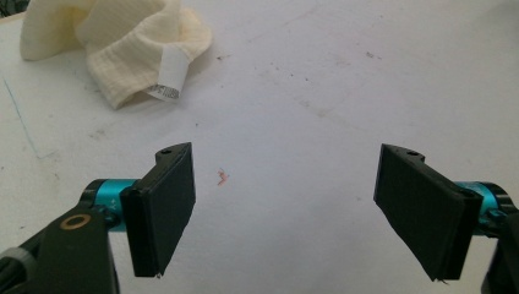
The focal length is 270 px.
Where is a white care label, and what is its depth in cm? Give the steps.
Location: (167, 90)
Edge pixels: (158, 99), (181, 50)
Span in the image = √((181 − 158)² + (99 − 50)²) = 54 px
True span ≈ 4.4 cm
Depth = focal length × true span / span in the image = 270 × 4.4 / 54 = 22.0 cm
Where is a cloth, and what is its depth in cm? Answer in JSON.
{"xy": [149, 27], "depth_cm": 21.1}
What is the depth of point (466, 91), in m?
0.22
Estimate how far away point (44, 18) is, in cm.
23.8
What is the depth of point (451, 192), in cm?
6.7
